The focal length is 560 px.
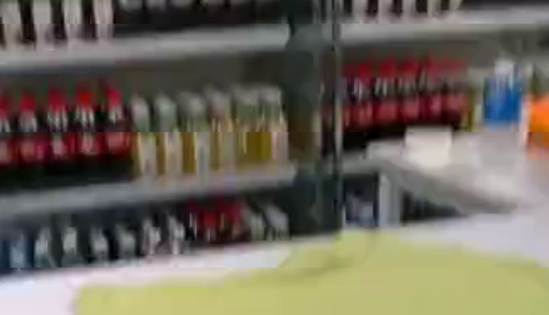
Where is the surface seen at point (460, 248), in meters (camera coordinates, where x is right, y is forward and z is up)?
(0.234, 0.768, -0.119)

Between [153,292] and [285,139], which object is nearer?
[153,292]

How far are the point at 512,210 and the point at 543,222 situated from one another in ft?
0.39

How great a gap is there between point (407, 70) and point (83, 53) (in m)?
0.92

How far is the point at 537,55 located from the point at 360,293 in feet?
5.32

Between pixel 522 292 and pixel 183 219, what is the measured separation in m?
1.08

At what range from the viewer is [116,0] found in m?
1.38

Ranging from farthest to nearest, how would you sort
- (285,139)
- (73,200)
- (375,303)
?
(285,139) → (73,200) → (375,303)

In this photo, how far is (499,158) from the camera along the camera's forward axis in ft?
3.89

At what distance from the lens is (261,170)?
1518 mm

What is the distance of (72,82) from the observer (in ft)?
5.27

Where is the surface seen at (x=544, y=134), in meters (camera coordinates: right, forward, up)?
(0.568, 1.333, 0.043)

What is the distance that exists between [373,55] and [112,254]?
3.309 ft

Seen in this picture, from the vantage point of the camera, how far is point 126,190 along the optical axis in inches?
54.36

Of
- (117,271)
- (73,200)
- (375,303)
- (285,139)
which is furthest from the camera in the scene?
(285,139)

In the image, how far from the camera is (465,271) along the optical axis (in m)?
0.69

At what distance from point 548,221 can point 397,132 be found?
2.767 ft

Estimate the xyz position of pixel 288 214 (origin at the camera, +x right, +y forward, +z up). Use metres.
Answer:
(0.034, 1.650, -0.167)

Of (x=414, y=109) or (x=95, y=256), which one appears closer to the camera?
(x=95, y=256)

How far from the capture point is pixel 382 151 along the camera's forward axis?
1419 millimetres

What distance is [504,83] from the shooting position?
3.819ft

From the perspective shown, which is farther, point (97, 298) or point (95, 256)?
point (95, 256)

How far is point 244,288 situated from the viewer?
2.147ft
